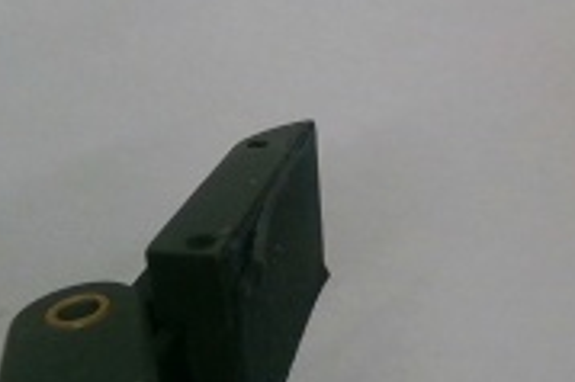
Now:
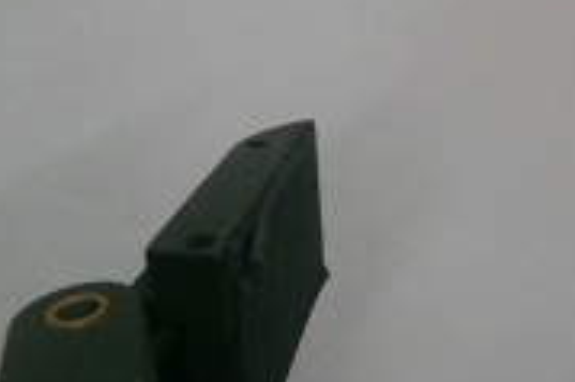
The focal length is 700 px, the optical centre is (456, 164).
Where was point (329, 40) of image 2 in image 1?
[407, 149]
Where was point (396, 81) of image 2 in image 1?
[468, 193]
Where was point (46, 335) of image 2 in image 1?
on the gripper
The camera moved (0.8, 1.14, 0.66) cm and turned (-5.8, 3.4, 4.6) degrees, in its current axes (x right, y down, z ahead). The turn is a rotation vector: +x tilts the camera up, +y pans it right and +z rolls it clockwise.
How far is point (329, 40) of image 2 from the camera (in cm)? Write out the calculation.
Match in image 1: (407, 149)
Lens distortion: small
Without the rotation = (407, 149) rotated by (5.8, -3.4, -4.6) degrees = (361, 83)
Shift in y = 83 - 40 = 43 px
Pixels from centre = 83 - 164 = -81 px
Depth = (focal length * move down - pixels from centre * move ahead) / shift = (700 * 1.14 - (-81) * 0.66) / 43 = (798 - (-53.46)) / 43 = 851.46 / 43 = 19.8 cm
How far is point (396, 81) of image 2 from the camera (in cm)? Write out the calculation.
Match in image 1: (468, 193)
Lens distortion: small
Without the rotation = (468, 193) rotated by (5.8, -3.4, -4.6) degrees = (426, 123)
Shift in y = 123 - 81 = 42 px
Pixels from centre = 123 - 164 = -41 px
Depth = (focal length * move down - pixels from centre * move ahead) / shift = (700 * 1.14 - (-41) * 0.66) / 42 = (798 - (-27.06)) / 42 = 825.06 / 42 = 19.6 cm
